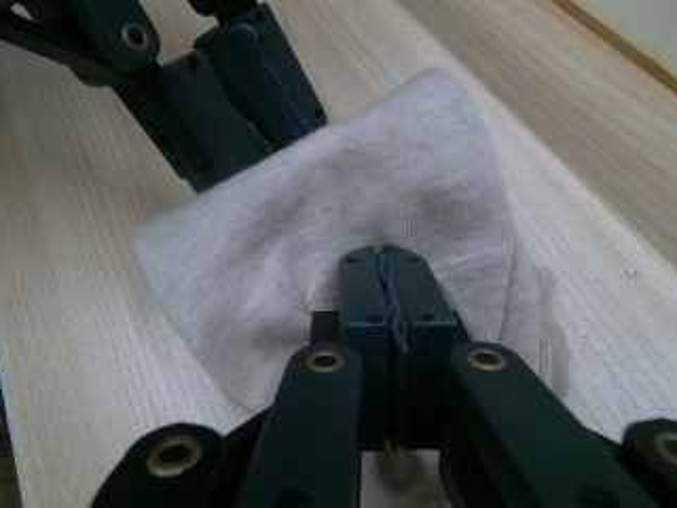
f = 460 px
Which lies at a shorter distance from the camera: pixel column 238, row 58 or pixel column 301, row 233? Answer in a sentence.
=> Pixel column 301, row 233 sits closer.
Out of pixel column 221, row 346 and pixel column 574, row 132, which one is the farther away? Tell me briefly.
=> Looks like pixel column 574, row 132.
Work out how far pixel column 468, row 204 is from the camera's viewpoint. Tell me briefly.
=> Roughly 3.5 inches from the viewpoint.
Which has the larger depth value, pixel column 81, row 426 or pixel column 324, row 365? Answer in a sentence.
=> I think pixel column 81, row 426.
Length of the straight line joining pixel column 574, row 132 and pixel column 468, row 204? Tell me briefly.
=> roughly 3.0 inches
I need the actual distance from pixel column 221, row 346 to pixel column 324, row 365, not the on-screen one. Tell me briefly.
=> 1.4 inches
